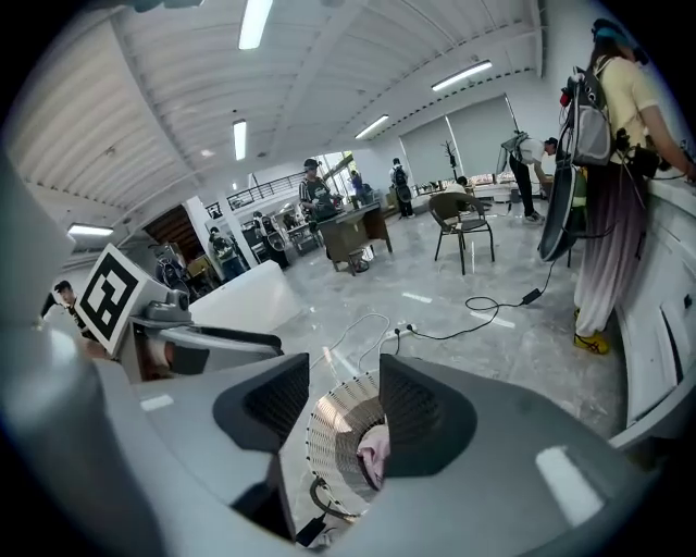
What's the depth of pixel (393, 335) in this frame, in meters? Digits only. 1.046
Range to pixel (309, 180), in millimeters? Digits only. 2141
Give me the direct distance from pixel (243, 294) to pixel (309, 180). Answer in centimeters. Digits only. 175.4
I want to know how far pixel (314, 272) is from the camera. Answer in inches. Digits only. 116.4
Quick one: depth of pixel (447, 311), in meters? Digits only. 1.057
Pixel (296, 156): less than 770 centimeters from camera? yes
